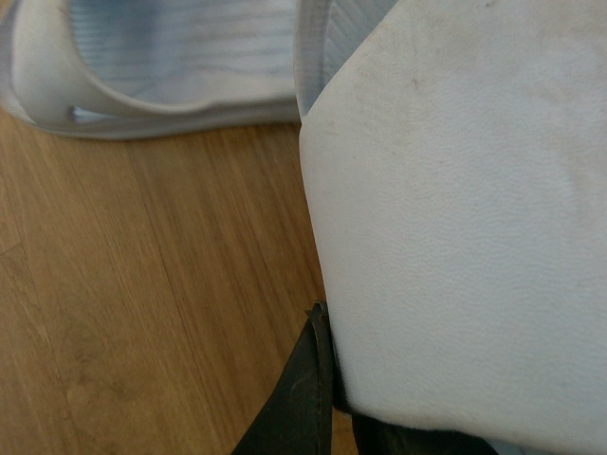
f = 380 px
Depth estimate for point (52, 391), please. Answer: roughly 0.244 m
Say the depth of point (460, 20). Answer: roughly 0.061 m
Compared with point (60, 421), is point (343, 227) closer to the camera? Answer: yes
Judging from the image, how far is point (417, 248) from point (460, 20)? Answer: roughly 0.038 m
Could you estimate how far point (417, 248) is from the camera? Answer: roughly 0.061 m
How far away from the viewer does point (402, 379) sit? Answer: roughly 0.062 m
